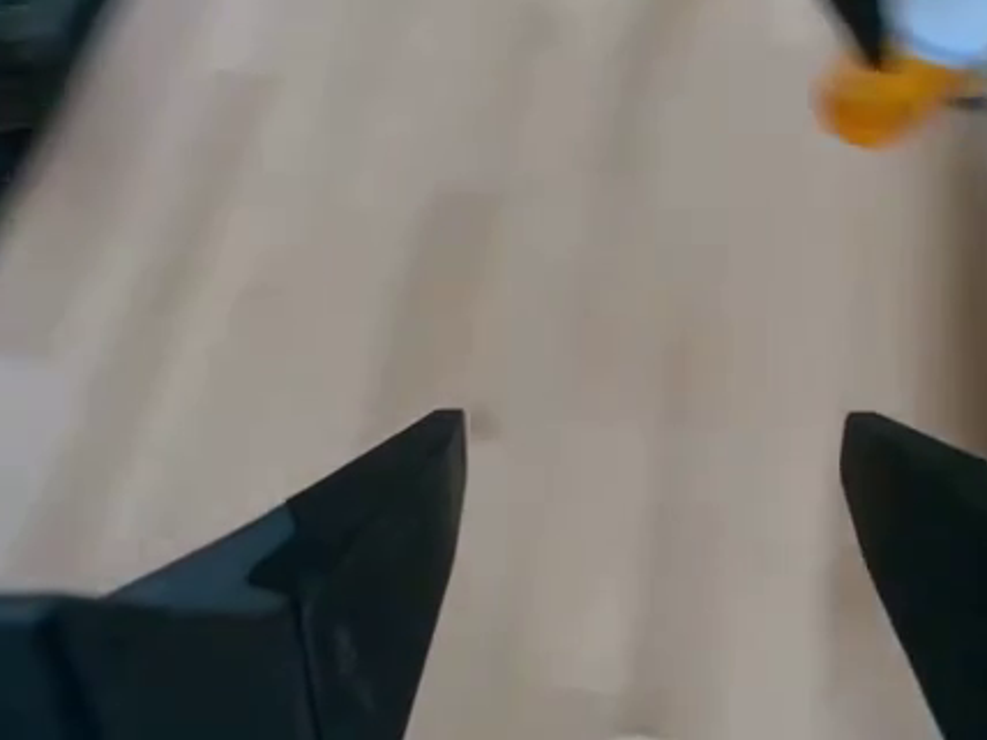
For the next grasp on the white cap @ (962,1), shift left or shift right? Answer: I'm going with right.
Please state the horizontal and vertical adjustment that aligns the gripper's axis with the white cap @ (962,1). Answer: The gripper should go 0.105 m to the right and 0.069 m up.
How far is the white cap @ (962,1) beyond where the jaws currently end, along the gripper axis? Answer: 0.149 m from the fingertips.
